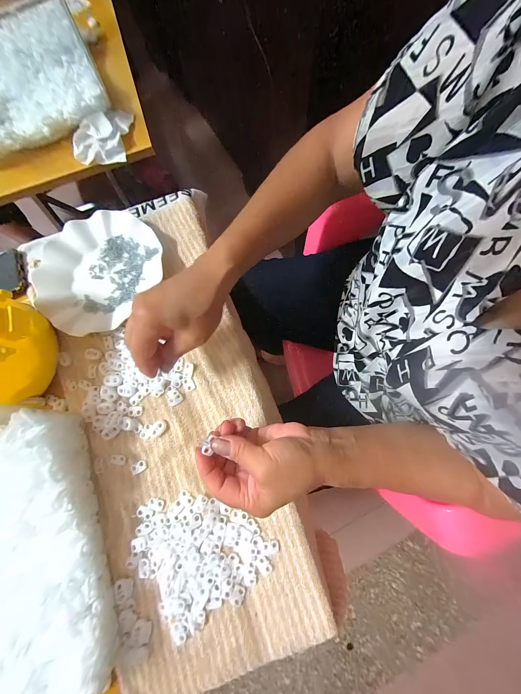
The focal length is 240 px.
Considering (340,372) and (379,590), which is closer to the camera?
(340,372)

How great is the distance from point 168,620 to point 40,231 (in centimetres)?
127.0

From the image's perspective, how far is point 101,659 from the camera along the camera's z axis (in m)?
0.219

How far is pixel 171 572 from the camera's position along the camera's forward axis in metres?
0.259

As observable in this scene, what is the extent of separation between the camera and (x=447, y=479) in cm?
24.2

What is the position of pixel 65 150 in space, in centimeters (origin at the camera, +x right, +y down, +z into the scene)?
(-36.9, -37.2, 44.9)

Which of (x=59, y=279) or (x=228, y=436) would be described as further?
(x=59, y=279)

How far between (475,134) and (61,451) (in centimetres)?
43.2

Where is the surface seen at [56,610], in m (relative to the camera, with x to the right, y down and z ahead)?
(-0.197, 0.254, 0.229)

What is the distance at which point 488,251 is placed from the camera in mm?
155

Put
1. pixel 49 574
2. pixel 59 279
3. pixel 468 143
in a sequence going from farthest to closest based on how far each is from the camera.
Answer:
pixel 59 279
pixel 49 574
pixel 468 143

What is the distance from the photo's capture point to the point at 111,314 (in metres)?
0.331

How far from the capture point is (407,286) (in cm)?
19.9

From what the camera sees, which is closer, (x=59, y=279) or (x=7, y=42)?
(x=59, y=279)

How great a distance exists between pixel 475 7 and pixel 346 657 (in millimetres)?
1146

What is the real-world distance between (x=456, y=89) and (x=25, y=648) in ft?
1.884

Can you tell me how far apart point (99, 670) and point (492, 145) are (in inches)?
20.18

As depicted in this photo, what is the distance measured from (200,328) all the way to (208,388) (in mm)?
119

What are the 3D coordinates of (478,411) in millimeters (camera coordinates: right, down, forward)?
(153, 45, 167)

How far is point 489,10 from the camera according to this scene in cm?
13.7

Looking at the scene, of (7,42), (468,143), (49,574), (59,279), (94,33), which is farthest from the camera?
(94,33)

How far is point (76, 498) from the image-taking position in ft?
0.813

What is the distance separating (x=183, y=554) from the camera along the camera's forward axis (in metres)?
0.263
